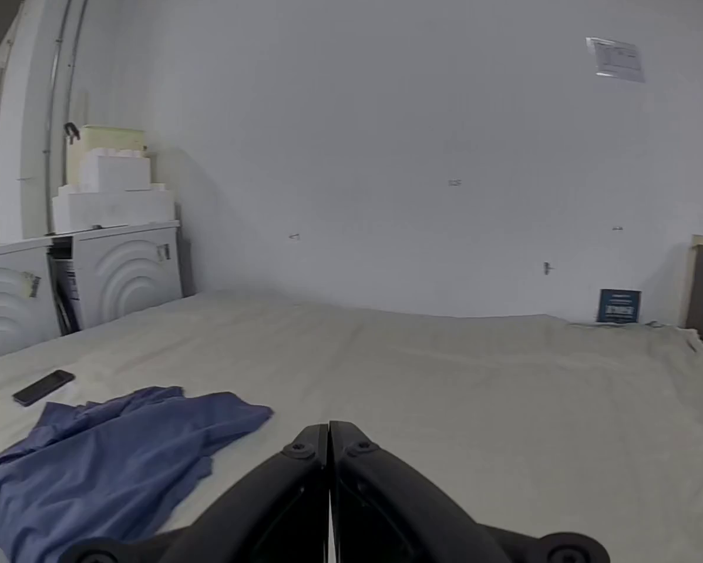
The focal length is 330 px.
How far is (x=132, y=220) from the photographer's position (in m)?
1.243

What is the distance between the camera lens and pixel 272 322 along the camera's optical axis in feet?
3.449

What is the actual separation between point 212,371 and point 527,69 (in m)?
1.378

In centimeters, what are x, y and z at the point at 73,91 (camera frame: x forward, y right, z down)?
(137.8, -173.5, -121.1)

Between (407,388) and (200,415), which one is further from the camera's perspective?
(407,388)

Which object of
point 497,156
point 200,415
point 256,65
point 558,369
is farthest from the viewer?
point 256,65

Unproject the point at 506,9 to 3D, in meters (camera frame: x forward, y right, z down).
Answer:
(0.895, 0.600, -1.022)

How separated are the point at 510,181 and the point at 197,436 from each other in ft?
3.810

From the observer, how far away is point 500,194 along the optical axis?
1077 mm

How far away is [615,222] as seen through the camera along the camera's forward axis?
0.940m

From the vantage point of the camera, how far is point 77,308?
980 mm

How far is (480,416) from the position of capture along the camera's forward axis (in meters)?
0.541

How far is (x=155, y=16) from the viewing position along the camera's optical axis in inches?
55.64

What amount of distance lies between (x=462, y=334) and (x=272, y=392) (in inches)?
23.06

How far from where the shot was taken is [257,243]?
1.454 metres

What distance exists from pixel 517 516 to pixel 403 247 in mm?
1009

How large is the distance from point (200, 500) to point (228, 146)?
4.786 feet

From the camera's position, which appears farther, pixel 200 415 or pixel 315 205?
pixel 315 205

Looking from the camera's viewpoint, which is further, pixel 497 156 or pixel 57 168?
pixel 57 168

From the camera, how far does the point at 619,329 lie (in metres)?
0.873

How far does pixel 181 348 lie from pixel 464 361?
737mm

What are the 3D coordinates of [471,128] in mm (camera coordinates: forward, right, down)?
(1061, 432, -541)

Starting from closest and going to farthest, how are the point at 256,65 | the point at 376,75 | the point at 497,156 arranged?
the point at 497,156 → the point at 376,75 → the point at 256,65
